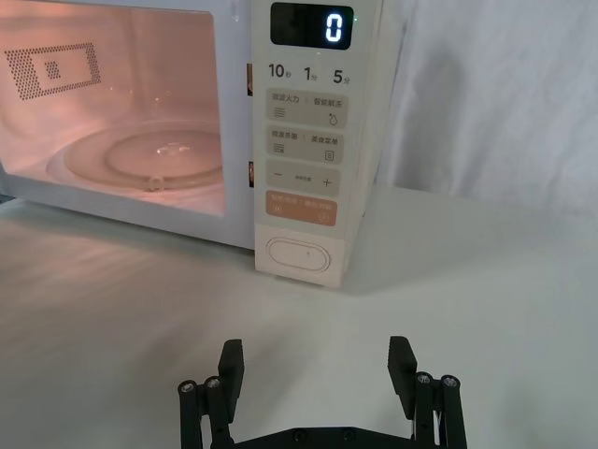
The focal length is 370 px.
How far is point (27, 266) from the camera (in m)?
0.351
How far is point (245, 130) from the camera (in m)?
0.281
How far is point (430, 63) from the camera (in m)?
0.523
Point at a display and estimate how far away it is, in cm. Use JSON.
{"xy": [313, 26], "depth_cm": 22.6}
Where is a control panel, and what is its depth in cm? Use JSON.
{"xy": [304, 140], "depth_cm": 26.6}
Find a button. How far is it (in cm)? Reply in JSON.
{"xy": [301, 255], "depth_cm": 32.0}
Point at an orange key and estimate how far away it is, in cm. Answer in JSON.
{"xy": [301, 210], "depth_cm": 29.7}
